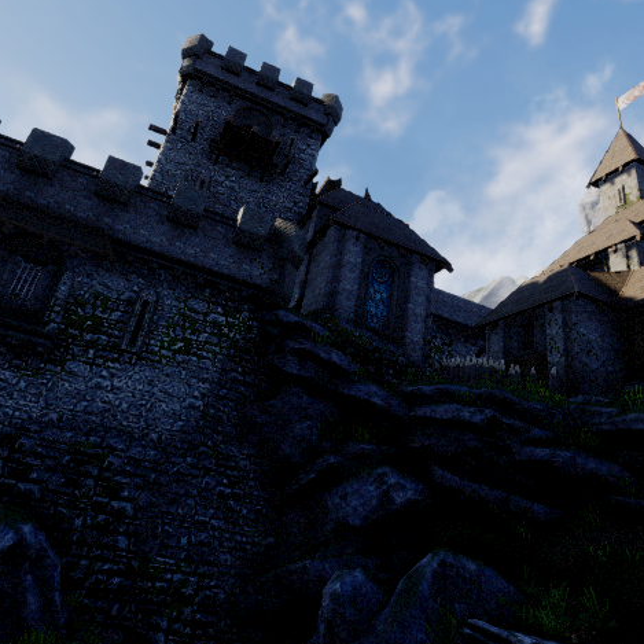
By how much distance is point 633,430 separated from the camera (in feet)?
49.5

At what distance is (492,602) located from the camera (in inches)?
464

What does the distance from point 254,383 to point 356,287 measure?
6817 millimetres

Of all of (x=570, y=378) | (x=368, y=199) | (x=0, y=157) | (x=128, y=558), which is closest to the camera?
(x=128, y=558)

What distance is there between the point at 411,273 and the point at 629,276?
1240 centimetres

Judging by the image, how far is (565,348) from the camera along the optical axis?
2264 cm

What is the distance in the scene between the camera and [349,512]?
14.9 metres

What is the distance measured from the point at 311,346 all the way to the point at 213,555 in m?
8.10

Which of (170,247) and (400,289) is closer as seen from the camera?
(170,247)

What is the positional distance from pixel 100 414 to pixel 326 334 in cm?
932

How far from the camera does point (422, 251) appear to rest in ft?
76.8

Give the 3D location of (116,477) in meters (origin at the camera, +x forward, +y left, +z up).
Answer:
(14.91, 7.10, -5.27)

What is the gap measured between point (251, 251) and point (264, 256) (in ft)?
1.95

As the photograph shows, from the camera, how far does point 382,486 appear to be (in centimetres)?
1499

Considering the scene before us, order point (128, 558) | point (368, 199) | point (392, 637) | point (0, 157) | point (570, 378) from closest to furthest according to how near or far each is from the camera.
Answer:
1. point (392, 637)
2. point (128, 558)
3. point (0, 157)
4. point (570, 378)
5. point (368, 199)

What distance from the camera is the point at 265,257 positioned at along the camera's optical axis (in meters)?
19.6

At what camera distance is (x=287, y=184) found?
2842 centimetres

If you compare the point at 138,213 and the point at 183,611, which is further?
the point at 138,213

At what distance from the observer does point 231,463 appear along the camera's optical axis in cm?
1661

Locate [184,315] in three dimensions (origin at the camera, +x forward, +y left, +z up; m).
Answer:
(17.80, 5.74, 0.32)

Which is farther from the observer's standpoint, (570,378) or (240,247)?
(570,378)

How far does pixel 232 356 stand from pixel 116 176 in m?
8.88

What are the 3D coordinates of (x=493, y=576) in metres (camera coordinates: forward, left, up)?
(12.23, -4.34, -6.47)
